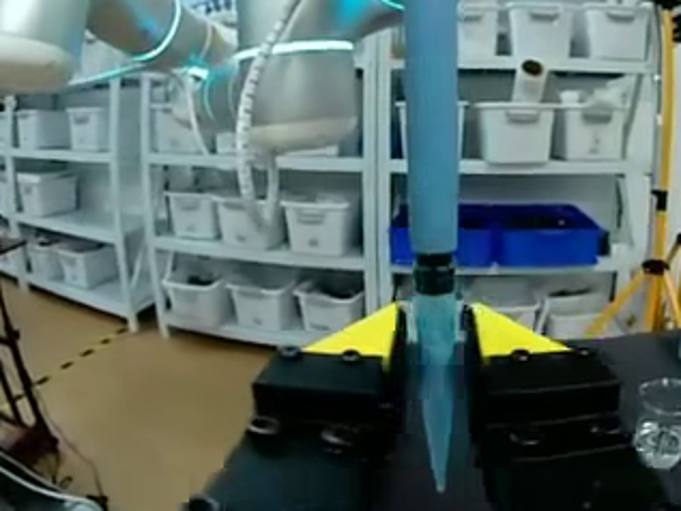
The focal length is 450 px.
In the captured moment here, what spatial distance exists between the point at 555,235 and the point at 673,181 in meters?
0.957

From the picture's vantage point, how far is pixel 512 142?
5.145ft

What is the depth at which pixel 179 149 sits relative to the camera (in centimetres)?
205.0

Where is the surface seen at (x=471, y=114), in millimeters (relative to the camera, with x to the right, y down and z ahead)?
(534, -573, 1739)

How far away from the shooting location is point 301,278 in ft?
7.529

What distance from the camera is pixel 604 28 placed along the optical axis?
139.1 cm

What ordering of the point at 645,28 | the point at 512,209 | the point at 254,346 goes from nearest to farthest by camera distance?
1. the point at 645,28
2. the point at 512,209
3. the point at 254,346

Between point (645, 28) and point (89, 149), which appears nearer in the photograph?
point (645, 28)

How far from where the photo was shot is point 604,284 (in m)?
2.056

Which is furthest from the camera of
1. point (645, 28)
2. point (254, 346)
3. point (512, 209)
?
point (254, 346)

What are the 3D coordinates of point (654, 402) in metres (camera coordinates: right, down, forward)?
(0.287, 0.165, 0.351)

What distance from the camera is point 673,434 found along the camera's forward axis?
32.2cm

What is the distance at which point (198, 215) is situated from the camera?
2166 millimetres

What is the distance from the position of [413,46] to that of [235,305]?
2306mm

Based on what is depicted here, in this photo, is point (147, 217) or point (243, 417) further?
point (147, 217)

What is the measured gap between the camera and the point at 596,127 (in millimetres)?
1502

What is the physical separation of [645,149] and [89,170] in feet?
11.337

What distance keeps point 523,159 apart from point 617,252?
63.2 centimetres

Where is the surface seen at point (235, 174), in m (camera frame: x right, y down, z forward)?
(-0.599, -0.426, 2.485)

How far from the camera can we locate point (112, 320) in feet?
8.110

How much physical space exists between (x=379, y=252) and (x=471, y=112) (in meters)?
0.695

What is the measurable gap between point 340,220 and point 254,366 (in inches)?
32.88

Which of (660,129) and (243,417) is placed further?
(243,417)
